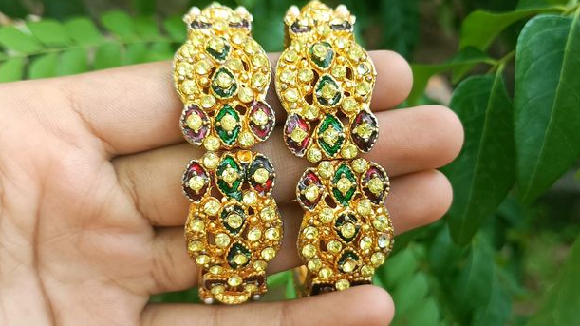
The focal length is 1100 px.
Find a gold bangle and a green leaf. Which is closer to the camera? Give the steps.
Gold bangle: at (227, 157), depth ≈ 25.9 cm
Green leaf: at (553, 101), depth ≈ 21.8 cm
Compare the depths: 21.8 < 25.9
Closer to the camera: green leaf
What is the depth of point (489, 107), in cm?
23.9
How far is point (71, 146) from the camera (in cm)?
26.9
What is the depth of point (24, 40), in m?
0.306
